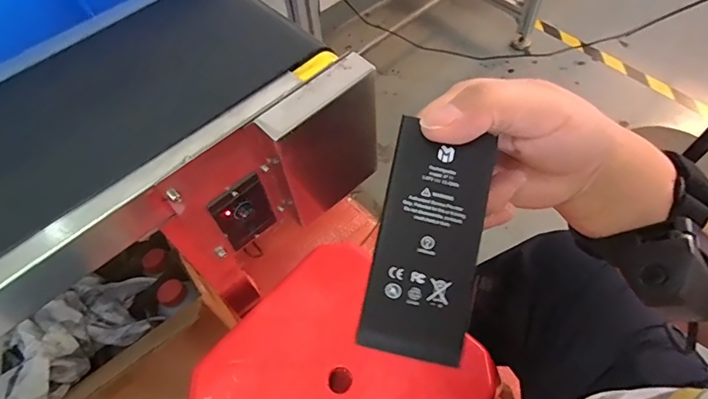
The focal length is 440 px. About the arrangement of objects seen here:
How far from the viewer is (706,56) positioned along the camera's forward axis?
1695mm

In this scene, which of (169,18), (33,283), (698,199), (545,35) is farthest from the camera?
(545,35)

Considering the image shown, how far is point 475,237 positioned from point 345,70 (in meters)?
0.280

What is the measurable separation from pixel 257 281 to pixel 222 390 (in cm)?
54.3

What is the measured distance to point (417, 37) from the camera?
161.6 centimetres

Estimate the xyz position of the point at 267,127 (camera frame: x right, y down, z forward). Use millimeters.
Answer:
(-76, -64, 391)

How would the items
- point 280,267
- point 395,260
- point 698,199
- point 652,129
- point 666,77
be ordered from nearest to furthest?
point 395,260, point 698,199, point 280,267, point 652,129, point 666,77

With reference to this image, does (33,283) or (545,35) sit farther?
(545,35)

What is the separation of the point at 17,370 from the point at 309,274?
0.485m

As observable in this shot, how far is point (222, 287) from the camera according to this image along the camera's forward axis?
55.0 centimetres

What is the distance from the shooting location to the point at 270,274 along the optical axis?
1.102 meters

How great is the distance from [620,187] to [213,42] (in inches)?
18.47

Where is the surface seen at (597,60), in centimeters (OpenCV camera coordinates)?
(81.4, -46.5, 148.6)

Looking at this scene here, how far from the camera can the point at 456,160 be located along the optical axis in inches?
7.58

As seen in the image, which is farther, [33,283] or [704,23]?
[704,23]

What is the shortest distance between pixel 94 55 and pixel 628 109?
1.430 metres

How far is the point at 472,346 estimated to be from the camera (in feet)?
1.789

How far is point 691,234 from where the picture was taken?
226mm

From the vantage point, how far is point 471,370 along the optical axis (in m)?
0.528

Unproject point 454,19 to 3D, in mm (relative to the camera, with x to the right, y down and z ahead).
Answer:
(396, -712, 1758)

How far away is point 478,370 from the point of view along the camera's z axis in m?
0.528

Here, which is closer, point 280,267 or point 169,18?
point 169,18

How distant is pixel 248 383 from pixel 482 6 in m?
1.585
